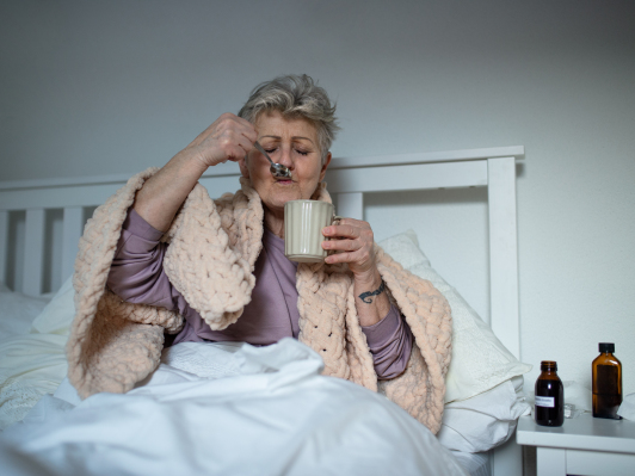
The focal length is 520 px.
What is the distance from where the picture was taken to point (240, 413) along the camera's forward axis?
56 centimetres

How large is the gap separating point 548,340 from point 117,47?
5.49ft

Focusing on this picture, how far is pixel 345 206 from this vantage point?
1.48m

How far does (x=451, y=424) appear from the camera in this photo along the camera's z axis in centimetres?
106

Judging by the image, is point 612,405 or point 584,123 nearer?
point 612,405

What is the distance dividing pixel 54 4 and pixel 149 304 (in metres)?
1.45

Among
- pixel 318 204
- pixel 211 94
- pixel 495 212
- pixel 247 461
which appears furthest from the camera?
pixel 211 94

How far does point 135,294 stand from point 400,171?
0.80 m

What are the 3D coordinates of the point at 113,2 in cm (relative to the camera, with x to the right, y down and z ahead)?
(-72, -83, 181)

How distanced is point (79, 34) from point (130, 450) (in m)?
1.76

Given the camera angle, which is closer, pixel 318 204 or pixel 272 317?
pixel 318 204

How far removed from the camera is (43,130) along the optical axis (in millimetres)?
1840

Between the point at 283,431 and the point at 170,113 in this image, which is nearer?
the point at 283,431

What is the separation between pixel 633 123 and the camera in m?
1.39

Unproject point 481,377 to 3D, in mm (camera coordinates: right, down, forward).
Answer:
(336, 286, 1070)

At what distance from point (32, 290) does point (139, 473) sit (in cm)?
141

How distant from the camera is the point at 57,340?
1.23 meters

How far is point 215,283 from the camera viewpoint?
2.74 ft

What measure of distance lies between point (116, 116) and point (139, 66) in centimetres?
19

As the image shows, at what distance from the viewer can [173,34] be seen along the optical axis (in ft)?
5.76

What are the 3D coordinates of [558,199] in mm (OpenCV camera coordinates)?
(650, -103, 1419)

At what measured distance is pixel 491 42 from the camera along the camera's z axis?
1493 millimetres

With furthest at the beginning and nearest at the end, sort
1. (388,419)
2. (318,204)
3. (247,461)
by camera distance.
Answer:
(318,204), (388,419), (247,461)
